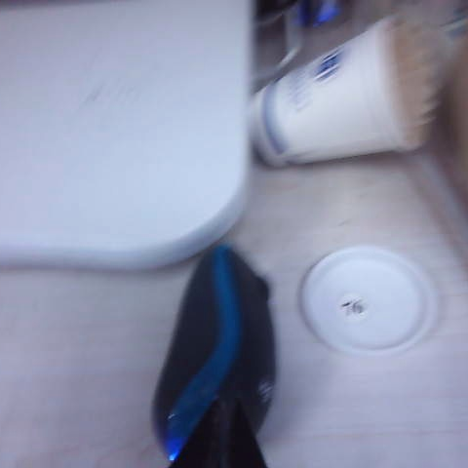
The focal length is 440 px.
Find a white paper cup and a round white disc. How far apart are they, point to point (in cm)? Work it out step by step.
White paper cup: pixel (344, 97), depth ≈ 24.9 cm
Round white disc: pixel (369, 299), depth ≈ 24.1 cm
Difference in the image plane ≈ 11.3 cm
Depth difference = 24.9 − 24.1 = 0.8 cm
Distance = √(difference in the image plane² + depth difference²) = √(11.3² + 0.8²) = 11.3 cm
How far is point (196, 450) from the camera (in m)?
0.08
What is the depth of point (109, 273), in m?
0.27
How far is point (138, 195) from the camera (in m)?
0.23
